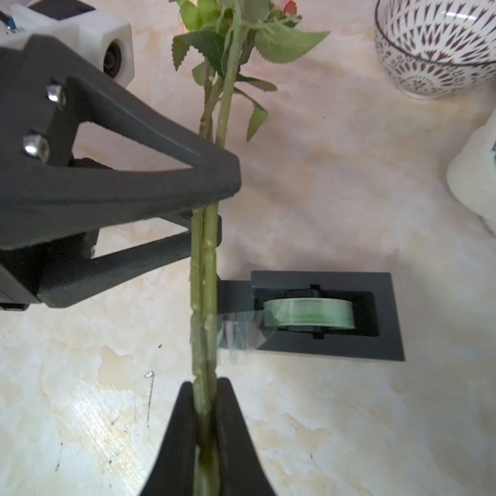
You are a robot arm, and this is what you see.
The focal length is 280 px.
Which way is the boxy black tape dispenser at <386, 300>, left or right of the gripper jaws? right
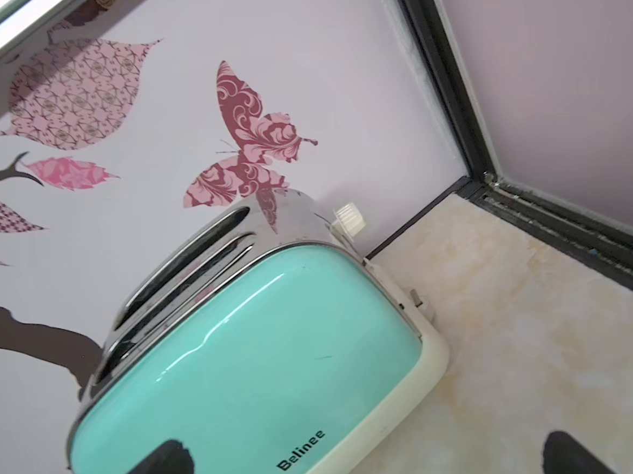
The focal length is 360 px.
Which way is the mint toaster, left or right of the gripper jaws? left
